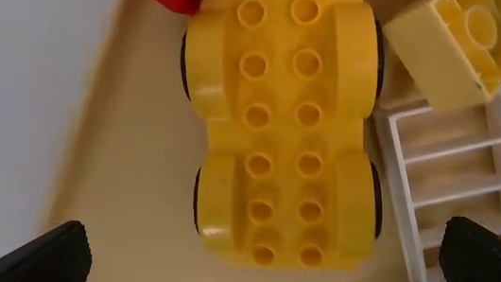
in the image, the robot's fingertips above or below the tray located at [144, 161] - Below
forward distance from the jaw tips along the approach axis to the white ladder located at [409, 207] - 31 millimetres
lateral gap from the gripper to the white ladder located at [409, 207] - Right 51 millimetres
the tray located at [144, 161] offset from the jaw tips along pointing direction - 58 millimetres
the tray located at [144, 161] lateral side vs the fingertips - Left
